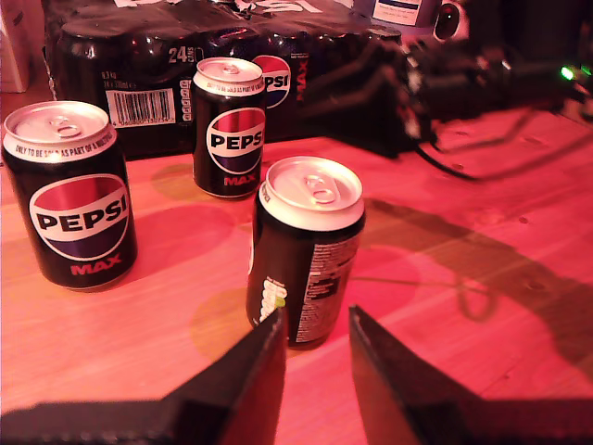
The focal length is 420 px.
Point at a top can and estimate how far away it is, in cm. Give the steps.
Position in the image: (223, 76)
Endpoints: (195, 76), (262, 76)
Apparent size = 262 - 195 = 67 px
Physical size: about 5.5 cm
Depth = focal length * physical size / apparent size = 420 * 5.5 / 67 = 34.5 cm
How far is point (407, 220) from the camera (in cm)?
41.6
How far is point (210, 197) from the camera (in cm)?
40.1
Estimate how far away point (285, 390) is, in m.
0.256
